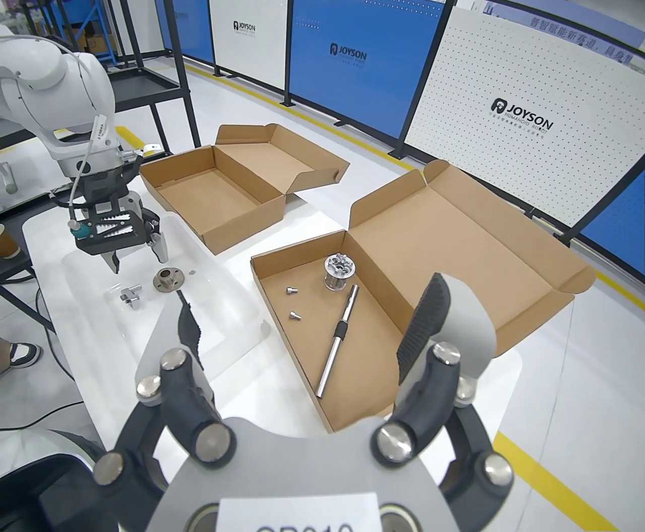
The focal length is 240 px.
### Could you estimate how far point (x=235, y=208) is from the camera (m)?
That's 0.602m.

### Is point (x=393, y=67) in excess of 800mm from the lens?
yes

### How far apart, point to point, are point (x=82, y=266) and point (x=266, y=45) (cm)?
Straight line: 282.0cm.

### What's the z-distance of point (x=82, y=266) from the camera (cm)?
The depth is 39.0cm.

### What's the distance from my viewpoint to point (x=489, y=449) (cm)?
Depth: 6.6cm.

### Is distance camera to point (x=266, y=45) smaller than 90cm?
no

